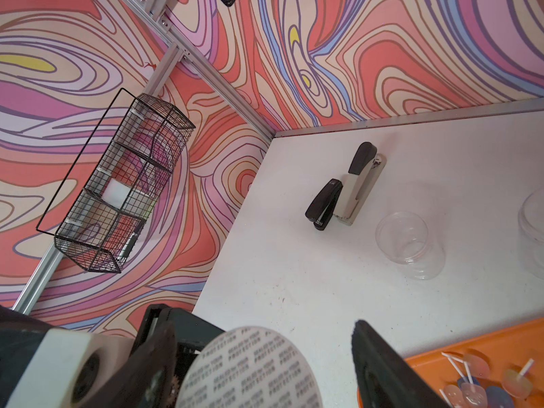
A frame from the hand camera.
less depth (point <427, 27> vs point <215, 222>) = point <427, 27>
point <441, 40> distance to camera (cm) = 36.7
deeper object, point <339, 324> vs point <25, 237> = point <25, 237>
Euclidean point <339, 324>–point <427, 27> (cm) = 46.7
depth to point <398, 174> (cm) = 44.5
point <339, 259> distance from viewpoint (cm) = 44.8
